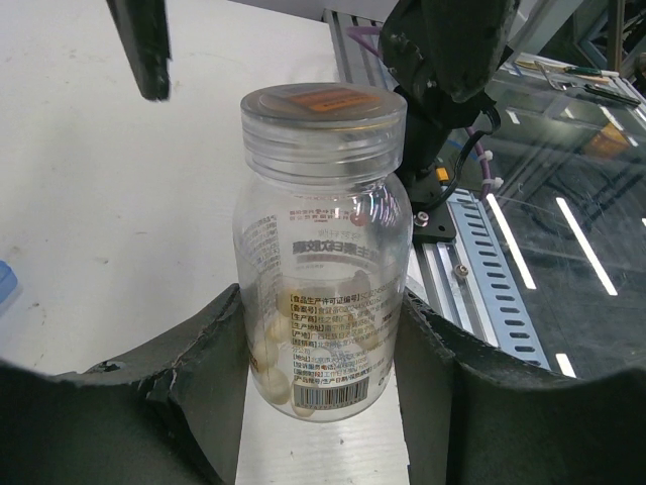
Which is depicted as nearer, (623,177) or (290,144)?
(290,144)

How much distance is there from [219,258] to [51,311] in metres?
0.100

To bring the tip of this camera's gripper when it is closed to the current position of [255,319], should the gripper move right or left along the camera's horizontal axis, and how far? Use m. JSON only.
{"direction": "left", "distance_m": 0.019}

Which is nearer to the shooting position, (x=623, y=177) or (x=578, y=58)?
(x=623, y=177)

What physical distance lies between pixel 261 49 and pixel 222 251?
285mm

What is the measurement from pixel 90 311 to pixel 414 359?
0.199 metres

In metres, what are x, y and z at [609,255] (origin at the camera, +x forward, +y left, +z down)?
(0.389, -0.284, 0.009)

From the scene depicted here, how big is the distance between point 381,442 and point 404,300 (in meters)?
0.139

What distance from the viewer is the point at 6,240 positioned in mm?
238

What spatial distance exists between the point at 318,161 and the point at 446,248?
276 mm

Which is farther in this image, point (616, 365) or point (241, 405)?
point (616, 365)

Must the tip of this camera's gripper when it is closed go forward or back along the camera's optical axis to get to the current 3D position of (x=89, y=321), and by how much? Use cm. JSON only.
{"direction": "forward", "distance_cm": 7.4}

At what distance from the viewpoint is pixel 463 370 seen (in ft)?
0.237

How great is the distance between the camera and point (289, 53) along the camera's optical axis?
457 millimetres

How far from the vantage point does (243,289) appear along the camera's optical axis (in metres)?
0.113

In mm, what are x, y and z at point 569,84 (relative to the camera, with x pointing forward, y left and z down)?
(622, -392, -258)

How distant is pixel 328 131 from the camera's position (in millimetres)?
80

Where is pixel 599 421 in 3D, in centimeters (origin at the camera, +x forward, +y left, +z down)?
(3.9, -2.8, 1.8)

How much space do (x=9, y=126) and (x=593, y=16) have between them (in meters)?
3.080

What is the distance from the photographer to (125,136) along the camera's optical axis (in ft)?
1.029

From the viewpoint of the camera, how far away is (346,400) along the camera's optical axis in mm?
120

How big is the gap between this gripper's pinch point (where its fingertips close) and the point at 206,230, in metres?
0.158

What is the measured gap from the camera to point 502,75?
1.905ft

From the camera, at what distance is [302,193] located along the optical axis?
88 mm

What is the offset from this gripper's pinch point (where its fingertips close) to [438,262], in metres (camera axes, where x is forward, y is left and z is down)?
(0.176, -0.094, -0.005)

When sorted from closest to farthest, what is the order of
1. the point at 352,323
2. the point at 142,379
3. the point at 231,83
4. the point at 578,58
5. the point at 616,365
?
the point at 142,379 < the point at 352,323 < the point at 616,365 < the point at 231,83 < the point at 578,58

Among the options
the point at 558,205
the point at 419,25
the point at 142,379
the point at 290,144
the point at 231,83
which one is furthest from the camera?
the point at 558,205
